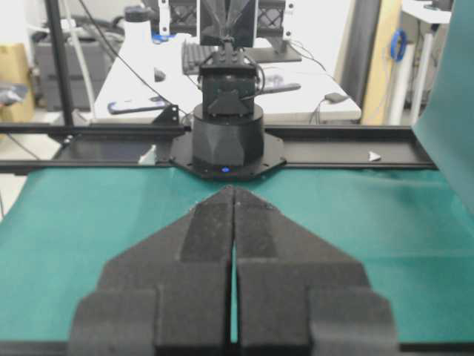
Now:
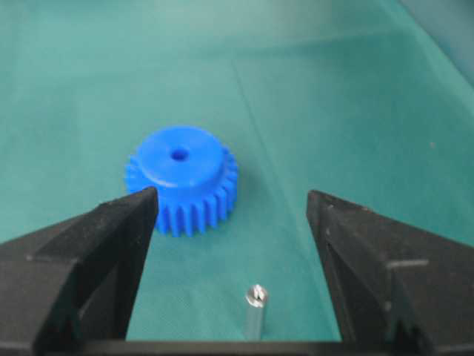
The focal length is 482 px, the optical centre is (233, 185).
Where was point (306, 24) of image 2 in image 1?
[401, 238]
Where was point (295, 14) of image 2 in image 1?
[392, 228]
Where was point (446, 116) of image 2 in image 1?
out of view
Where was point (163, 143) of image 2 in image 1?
hidden
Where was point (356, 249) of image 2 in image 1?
on the gripper
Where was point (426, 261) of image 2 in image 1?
on the gripper
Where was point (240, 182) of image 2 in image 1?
out of view
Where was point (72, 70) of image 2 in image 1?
hidden
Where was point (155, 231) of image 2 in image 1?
out of view
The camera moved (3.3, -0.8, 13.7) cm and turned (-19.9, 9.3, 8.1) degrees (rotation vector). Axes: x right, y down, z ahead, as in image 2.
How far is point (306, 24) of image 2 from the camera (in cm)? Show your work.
In image 1: (401, 238)
Lens distortion: small
Without the rotation = (401, 238) rotated by (19.9, -9.3, -8.1) degrees = (314, 51)
Shift in y = 51 - 24 = 27 px
Pixels from centre = 51 - 185 = -134 px
Depth = (focal length * move down - pixels from centre * move ahead) / shift = (482 * (-0.8) - (-134) * 13.7) / 27 = (-385.6 - (-1835.8)) / 27 = 1450.2 / 27 = 53.7 cm
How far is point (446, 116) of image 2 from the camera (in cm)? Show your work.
In image 1: out of view, so can't triangulate
Depth by eye ≈ 43.1 cm
